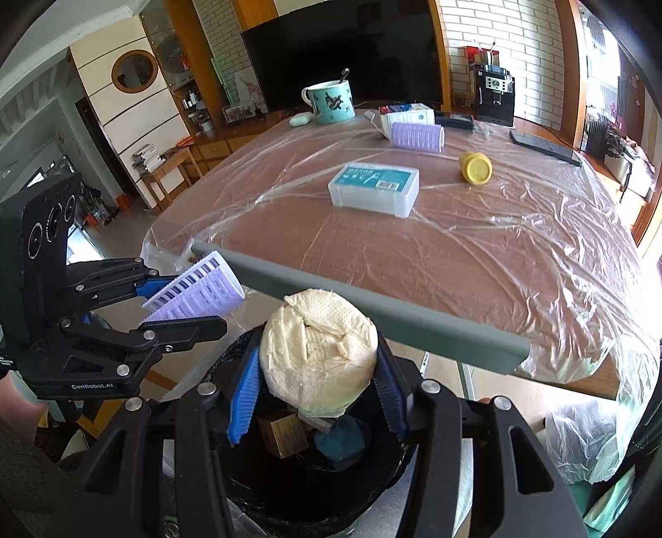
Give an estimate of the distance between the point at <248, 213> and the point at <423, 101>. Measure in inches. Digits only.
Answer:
56.5
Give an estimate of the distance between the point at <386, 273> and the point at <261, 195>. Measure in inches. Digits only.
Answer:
7.7
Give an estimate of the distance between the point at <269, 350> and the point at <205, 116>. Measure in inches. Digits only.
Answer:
112.3
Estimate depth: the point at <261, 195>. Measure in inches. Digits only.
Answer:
11.9
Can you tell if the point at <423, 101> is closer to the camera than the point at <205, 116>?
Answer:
yes
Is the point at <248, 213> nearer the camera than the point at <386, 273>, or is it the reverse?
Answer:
point at <386, 273>
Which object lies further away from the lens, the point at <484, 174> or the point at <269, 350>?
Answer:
point at <484, 174>
